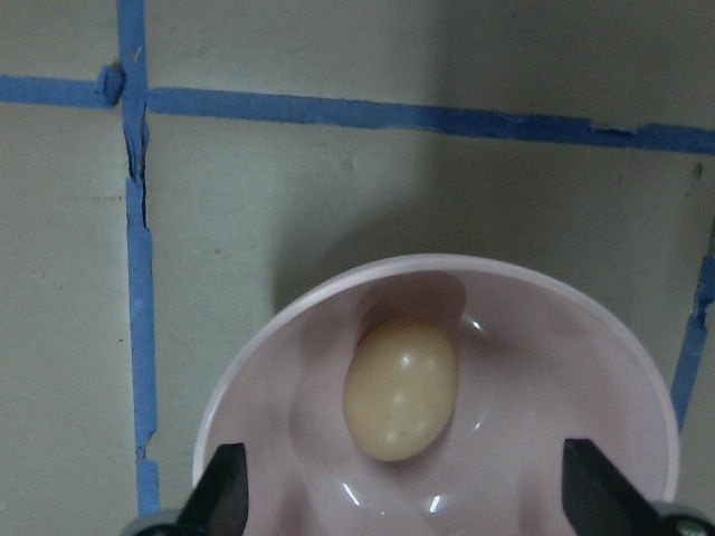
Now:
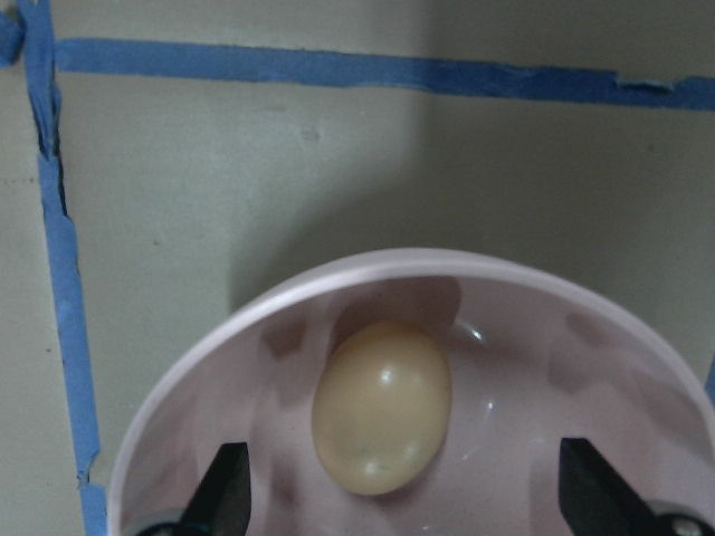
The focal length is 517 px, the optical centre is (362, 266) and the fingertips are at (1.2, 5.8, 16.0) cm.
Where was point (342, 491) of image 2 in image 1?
[367, 458]
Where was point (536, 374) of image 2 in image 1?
[530, 363]
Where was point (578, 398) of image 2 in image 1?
[564, 384]
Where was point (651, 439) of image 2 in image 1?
[623, 421]
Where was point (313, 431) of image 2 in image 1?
[343, 409]
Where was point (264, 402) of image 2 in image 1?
[303, 384]
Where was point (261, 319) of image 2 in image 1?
[305, 313]
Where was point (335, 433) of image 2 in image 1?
[362, 409]
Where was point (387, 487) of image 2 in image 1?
[404, 455]
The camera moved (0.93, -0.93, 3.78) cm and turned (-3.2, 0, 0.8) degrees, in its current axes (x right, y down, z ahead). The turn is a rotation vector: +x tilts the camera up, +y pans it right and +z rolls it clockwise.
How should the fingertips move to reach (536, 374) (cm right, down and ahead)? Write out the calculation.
Same point in image 1: (530, 363)
Lens distortion: small
With the camera's turn undone = (530, 363) rotated by (3.2, 0, -0.8) degrees = (530, 331)
Shift in y = 331 - 374 = -43 px
Pixels from centre = 331 - 266 = 65 px
Depth = (focal length · move down - pixels from centre · move ahead) / shift = (517 · (-0.93) - 65 · 3.78) / (-43) = (-480.81 - 245.7) / (-43) = -726.51 / (-43) = 16.9 cm
Right of the camera = (x - centre x) · depth / focal length = (536 - 362) · 16.9 / 517 = 5.7 cm
Down from the camera = (y - centre y) · depth / focal length = (374 - 266) · 16.9 / 517 = 3.5 cm
Offset = (right, down, depth) - fingertips = (5.7, 3.5, 16.9) - (1.2, 5.8, 16.0) = (4.5, -2.3, 0.9) cm
Between the fingers? no
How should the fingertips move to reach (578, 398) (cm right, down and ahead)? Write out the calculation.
Same point in image 1: (564, 384)
Lens distortion: small
With the camera's turn undone = (564, 384) rotated by (3.2, 0, -0.8) degrees = (563, 351)
Shift in y = 351 - 398 = -47 px
Pixels from centre = 351 - 266 = 85 px
Depth = (focal length · move down - pixels from centre · move ahead) / shift = (517 · (-0.93) - 85 · 3.78) / (-47) = (-480.81 - 321.3) / (-47) = -802.11 / (-47) = 17.1 cm
Right of the camera = (x - centre x) · depth / focal length = (578 - 362) · 17.1 / 517 = 7.1 cm
Down from the camera = (y - centre y) · depth / focal length = (398 - 266) · 17.1 / 517 = 4.4 cm
Offset = (right, down, depth) - fingertips = (7.1, 4.4, 17.1) - (1.2, 5.8, 16.0) = (5.9, -1.4, 1.1) cm
Between the fingers? no
